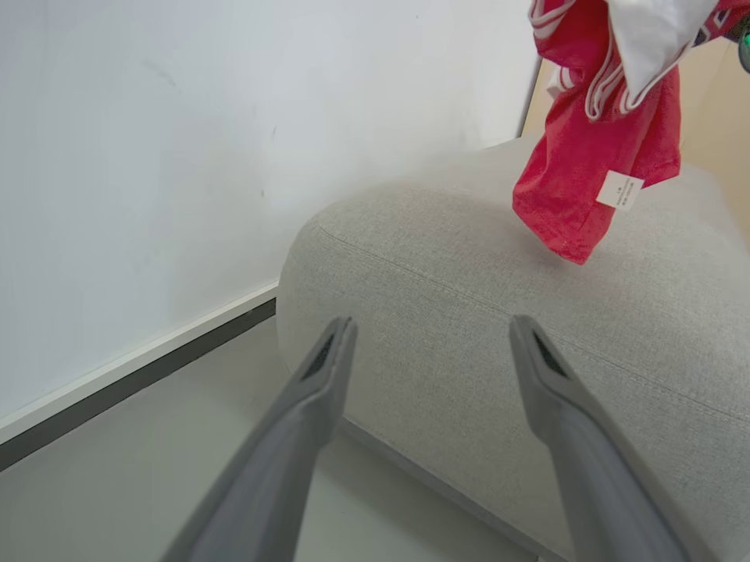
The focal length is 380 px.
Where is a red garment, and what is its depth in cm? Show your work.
Location: (622, 143)
Edge pixels: (545, 127), (678, 140)
Apparent size = sqrt((678 - 545)^2 + (140 - 127)^2) = 134 px
Real size: about 10.1 cm
Depth = focal length * real size / apparent size = 380 * 10.1 / 134 = 28.6 cm
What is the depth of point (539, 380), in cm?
8.7
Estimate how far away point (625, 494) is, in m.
0.06
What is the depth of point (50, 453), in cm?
47.2
